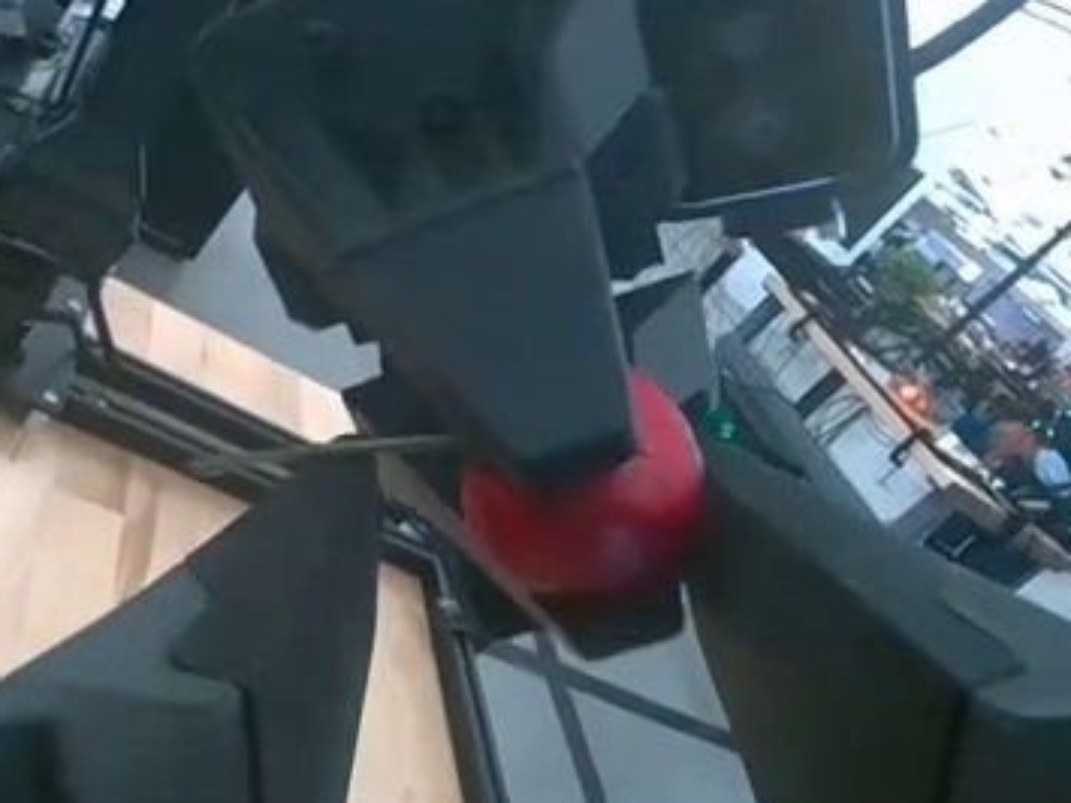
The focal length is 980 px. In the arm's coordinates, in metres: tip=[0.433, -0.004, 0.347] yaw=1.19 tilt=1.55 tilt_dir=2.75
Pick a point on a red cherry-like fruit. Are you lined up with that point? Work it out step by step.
Red cherry-like fruit: pixel (586, 538)
Going straight down, the gripper lands at: (512, 487)
Error right in the image ≈ 0.004 m
Error up in the image ≈ -0.011 m
Image right, in the arm's axes = (cos(yaw), sin(yaw)) = (cos(1.19), sin(1.19)) = (0.372, 0.928)
Image up, in the arm's axes = (-sin(yaw), cos(yaw)) = (-0.928, 0.372)
Move = error right * image right + error up * image up = 0.004 * (0.372, 0.928) + (-0.011) * (-0.928, 0.372) = (0.012, 0.000) m
New position = tip + move = (0.433, -0.004) + (0.012, 0.000) = (0.445, -0.004) m
Distance to move = sqrt(0.012^2 + 0.000^2) = 0.012 m
Lined up (within 0.02 m)? 0.012 < 0.02, so yes
